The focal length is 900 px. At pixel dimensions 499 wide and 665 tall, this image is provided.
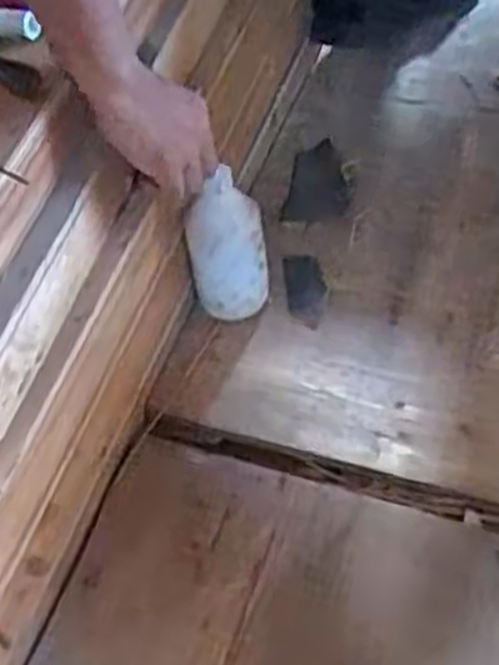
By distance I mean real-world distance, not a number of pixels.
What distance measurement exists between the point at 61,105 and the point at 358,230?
1.158 feet

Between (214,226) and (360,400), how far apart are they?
0.683ft

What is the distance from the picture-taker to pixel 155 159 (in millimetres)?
722

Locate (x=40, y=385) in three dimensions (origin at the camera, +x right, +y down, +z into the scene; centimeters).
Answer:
(-15.7, 3.9, 67.7)

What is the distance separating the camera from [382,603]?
2.362 ft

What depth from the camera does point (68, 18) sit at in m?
0.628

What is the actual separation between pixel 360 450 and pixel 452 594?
14.7cm

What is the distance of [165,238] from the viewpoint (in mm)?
796

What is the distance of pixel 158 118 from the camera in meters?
0.706

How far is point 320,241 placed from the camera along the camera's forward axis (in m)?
0.942

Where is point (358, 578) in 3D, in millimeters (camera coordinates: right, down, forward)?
(86, 193, 734)

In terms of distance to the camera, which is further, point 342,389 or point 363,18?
point 363,18

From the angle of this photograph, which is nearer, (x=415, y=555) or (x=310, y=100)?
(x=415, y=555)

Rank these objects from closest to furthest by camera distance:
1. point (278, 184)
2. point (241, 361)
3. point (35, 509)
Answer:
point (35, 509)
point (241, 361)
point (278, 184)

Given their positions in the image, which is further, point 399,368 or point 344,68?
point 344,68

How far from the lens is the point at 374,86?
1.147 meters

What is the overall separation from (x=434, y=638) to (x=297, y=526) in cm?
13.8

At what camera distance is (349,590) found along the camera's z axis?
2.398 feet

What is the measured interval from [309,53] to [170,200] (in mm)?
461

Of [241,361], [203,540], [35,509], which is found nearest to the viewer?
[35,509]

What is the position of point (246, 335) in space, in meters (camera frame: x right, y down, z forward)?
(-0.003, 0.002, 0.884)

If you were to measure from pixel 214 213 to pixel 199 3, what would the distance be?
35.0 cm

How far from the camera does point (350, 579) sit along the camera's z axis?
73.6 centimetres
